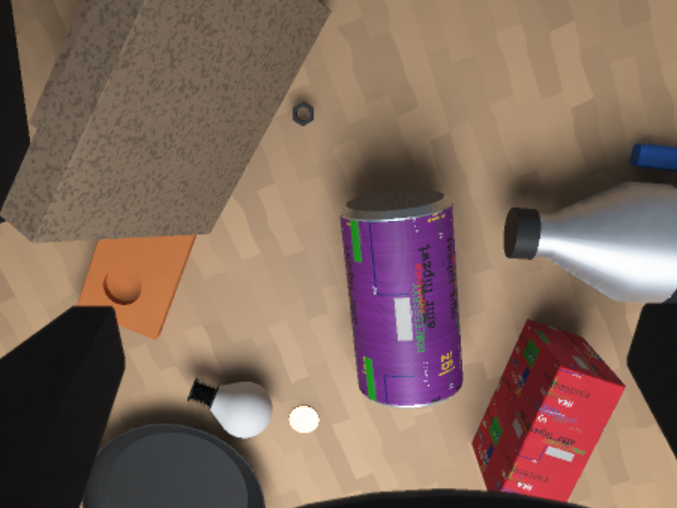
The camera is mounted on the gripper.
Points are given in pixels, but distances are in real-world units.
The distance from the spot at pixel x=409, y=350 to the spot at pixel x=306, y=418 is 12.2 centimeters.
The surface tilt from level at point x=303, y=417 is 0°.
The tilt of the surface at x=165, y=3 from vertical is 23°.
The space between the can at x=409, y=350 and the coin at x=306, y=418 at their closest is 5.2 centimeters.
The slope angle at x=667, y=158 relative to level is 1°.
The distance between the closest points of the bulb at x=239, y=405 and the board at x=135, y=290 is 3.7 centimeters.
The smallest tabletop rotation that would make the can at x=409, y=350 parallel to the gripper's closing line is 84°.
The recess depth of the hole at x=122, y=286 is 0.7 centimeters.
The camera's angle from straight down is 16°.
